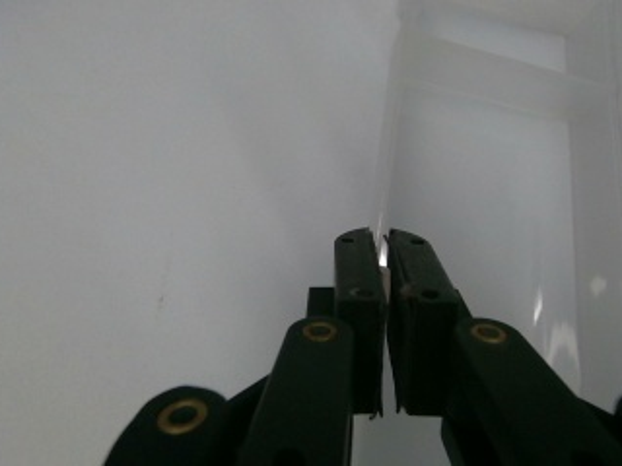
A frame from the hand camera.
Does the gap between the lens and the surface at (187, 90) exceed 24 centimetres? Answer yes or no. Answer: no
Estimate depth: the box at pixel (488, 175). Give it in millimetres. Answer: around 123 millimetres
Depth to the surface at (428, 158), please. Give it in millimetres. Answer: around 125 millimetres
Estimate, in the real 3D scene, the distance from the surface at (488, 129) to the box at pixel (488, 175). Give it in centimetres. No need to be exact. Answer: around 2 centimetres
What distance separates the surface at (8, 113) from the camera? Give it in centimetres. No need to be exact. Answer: around 15 centimetres
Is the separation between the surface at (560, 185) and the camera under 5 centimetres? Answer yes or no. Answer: no
